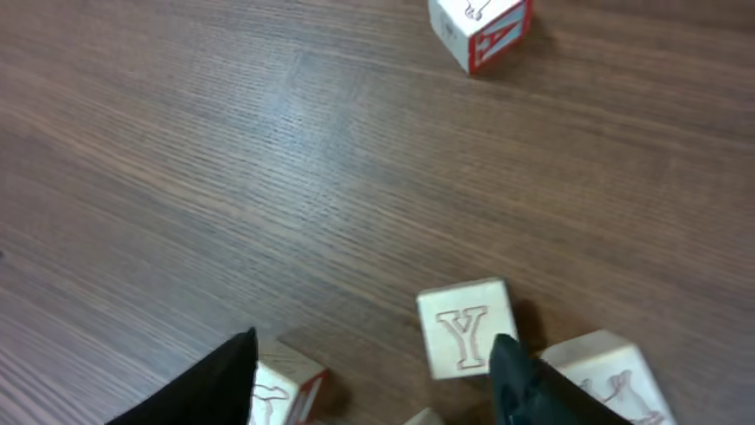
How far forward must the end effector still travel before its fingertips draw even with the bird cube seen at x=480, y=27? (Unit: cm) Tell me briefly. 9.0 cm ahead.
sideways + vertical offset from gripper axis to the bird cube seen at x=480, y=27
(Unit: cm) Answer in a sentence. Shift 4.0 cm to the right and 7.5 cm up.
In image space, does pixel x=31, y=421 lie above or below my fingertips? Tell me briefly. Pixel x=31, y=421 appears below the fingertips in the picture.
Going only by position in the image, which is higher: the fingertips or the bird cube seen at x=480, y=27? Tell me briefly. The bird cube seen at x=480, y=27 is higher in the image.
